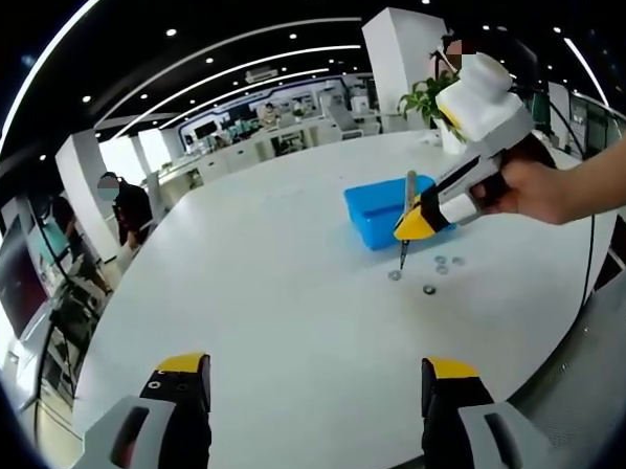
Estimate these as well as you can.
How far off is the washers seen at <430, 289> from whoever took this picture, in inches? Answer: 9 inches.
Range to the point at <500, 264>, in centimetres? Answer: 22 centimetres.
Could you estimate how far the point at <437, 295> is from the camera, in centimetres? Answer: 22 centimetres.
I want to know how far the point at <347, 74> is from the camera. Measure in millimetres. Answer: 4587 millimetres.
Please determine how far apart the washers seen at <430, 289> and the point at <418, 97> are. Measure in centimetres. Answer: 70 centimetres.
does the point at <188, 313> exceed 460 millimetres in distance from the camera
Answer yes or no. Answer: No.
